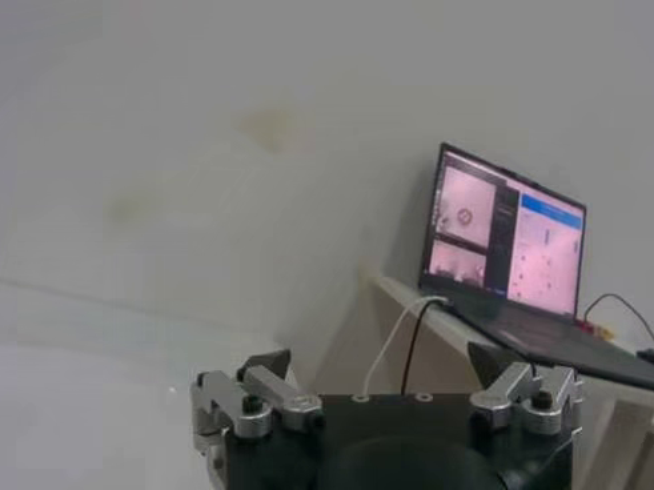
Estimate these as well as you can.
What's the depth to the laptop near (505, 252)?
76 centimetres
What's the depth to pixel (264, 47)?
69 centimetres
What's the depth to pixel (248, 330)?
75 centimetres
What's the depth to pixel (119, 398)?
43 centimetres
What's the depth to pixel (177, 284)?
70 centimetres
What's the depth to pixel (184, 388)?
49 centimetres
